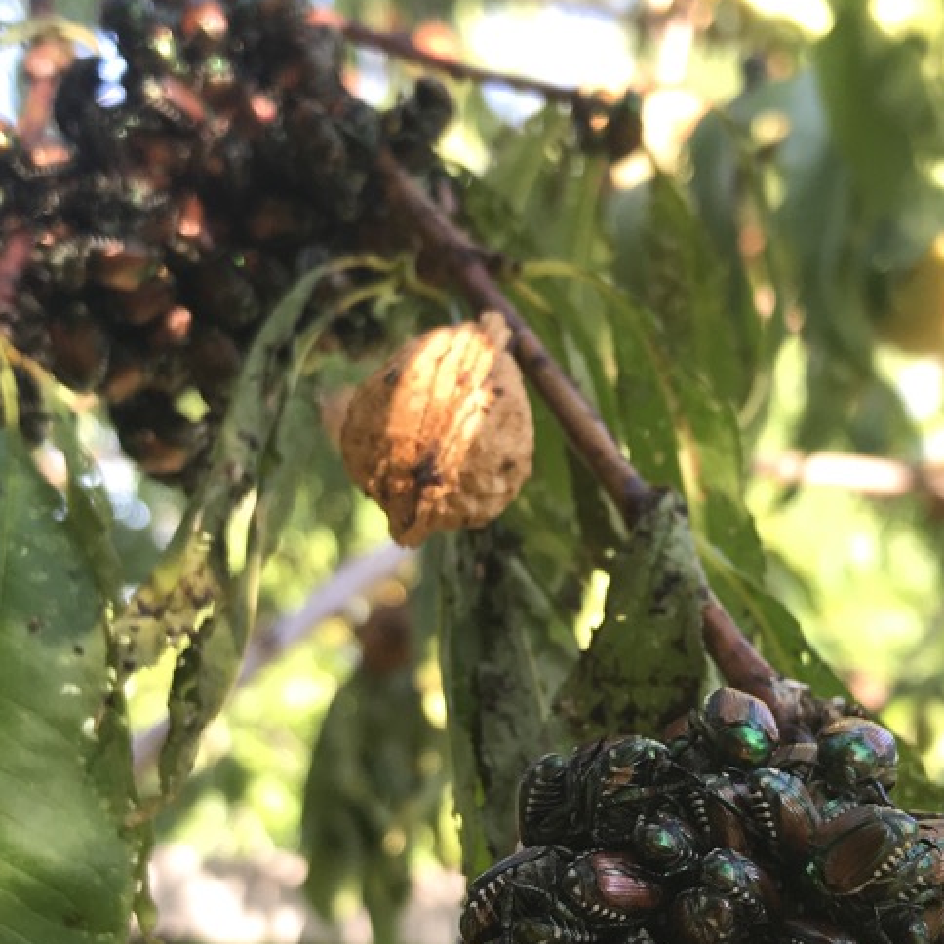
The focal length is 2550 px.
- Compute the depth of the brown fruit on branch at (441, 430) in camera coordinates. Report lengths in cm. Digits only.
= 36.4
- What's the brown fruit on branch at (441, 430)'s width in cm? Digits only.
= 2.8
